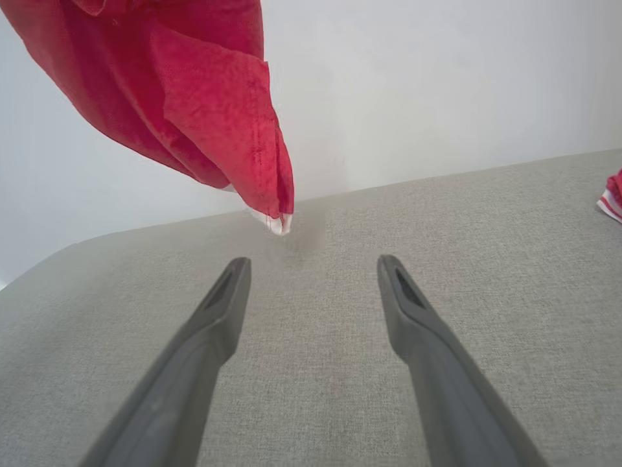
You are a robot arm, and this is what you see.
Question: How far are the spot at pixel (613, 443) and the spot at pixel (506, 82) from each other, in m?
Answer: 0.523

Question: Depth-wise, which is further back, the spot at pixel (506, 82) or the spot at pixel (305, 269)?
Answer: spot at pixel (506, 82)

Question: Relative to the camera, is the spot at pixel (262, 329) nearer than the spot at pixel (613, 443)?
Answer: no

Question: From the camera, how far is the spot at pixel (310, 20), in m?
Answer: 0.512

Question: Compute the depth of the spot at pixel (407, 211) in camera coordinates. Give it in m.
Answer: 0.356

